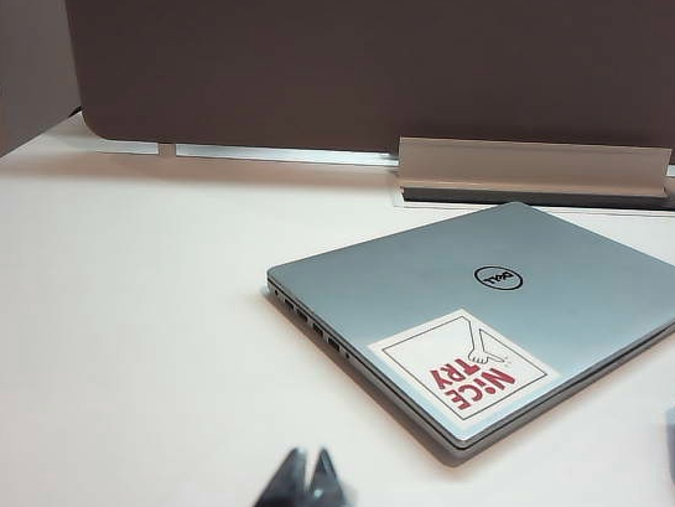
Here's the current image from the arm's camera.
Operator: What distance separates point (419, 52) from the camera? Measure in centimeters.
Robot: About 70.8 centimeters
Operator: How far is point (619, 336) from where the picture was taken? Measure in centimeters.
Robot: About 39.9 centimeters
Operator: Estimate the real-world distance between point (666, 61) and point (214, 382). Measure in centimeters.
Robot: About 69.0 centimeters
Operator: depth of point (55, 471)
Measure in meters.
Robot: About 0.305 meters
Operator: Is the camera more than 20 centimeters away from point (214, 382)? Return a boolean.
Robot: True
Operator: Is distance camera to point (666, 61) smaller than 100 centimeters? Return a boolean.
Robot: True
